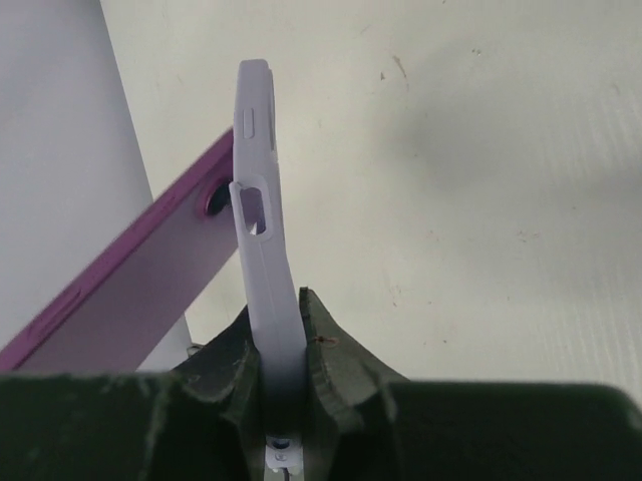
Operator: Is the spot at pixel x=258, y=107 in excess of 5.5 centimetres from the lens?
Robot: Yes.
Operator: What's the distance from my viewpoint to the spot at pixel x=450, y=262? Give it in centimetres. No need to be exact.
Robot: The depth of the spot at pixel x=450, y=262 is 29 centimetres.
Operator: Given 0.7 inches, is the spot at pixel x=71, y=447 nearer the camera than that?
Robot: No.
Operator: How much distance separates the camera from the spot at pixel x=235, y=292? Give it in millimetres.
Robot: In camera coordinates, the spot at pixel x=235, y=292 has a depth of 585 millimetres.
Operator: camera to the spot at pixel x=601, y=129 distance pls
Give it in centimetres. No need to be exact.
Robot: The spot at pixel x=601, y=129 lies at roughly 21 centimetres from the camera.
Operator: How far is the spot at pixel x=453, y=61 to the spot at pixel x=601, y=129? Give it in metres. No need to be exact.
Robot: From the spot at pixel x=453, y=61 to the spot at pixel x=601, y=129 it is 0.09 metres.
